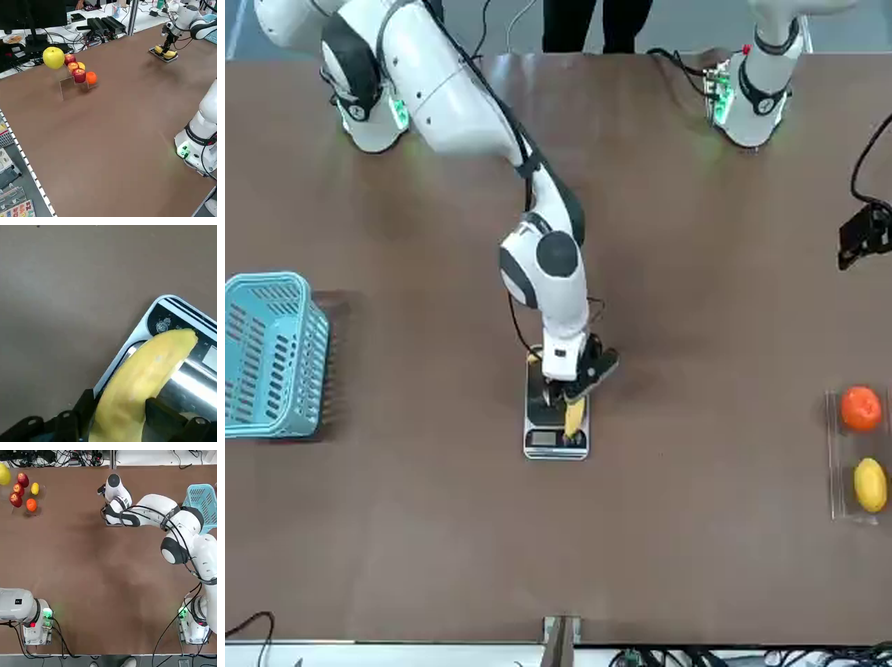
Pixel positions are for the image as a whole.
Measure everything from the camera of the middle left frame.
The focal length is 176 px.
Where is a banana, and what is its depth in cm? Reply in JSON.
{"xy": [145, 378], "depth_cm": 13.0}
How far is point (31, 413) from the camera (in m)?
0.18
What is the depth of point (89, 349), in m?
0.19
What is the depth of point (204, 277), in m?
0.21
